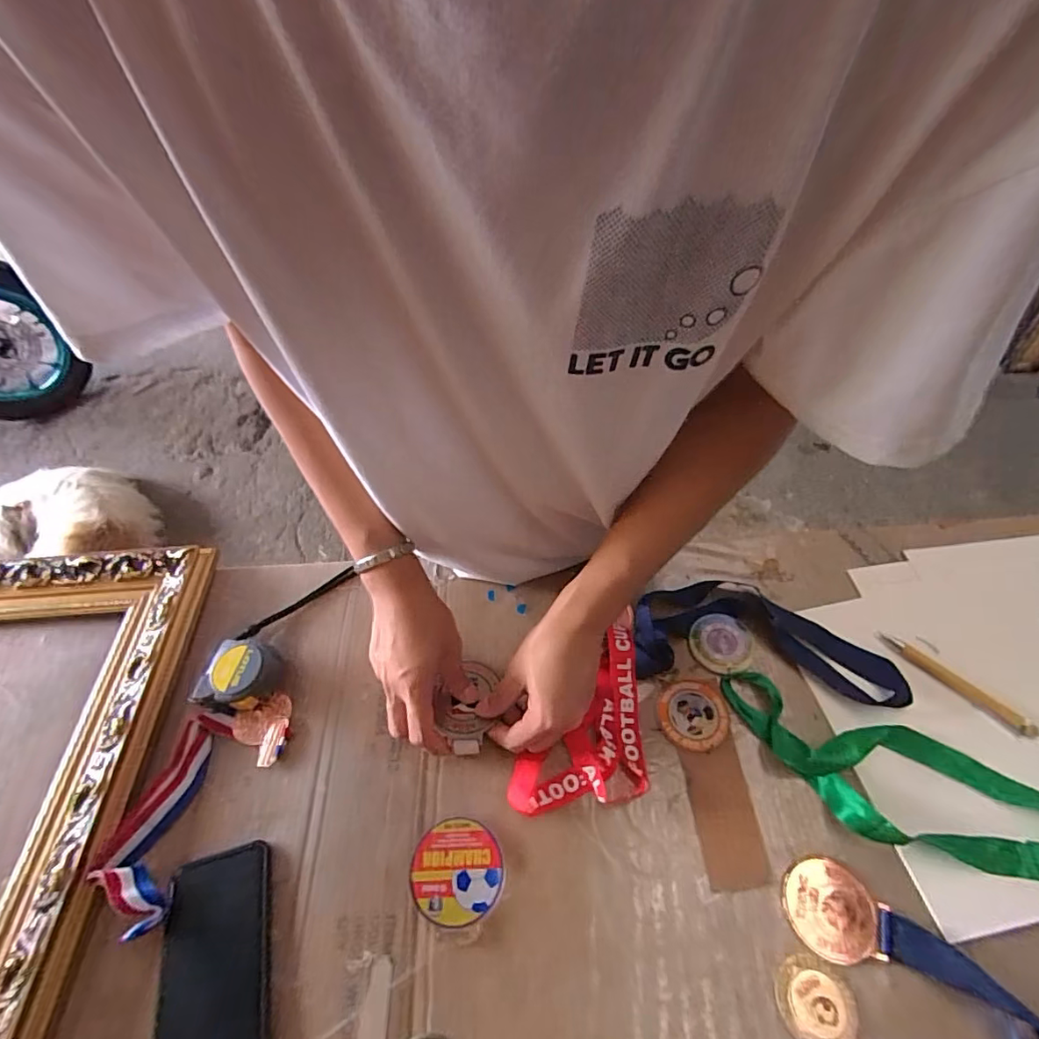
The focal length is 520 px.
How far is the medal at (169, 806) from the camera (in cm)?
44.2
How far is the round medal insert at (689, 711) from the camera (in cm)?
47.2
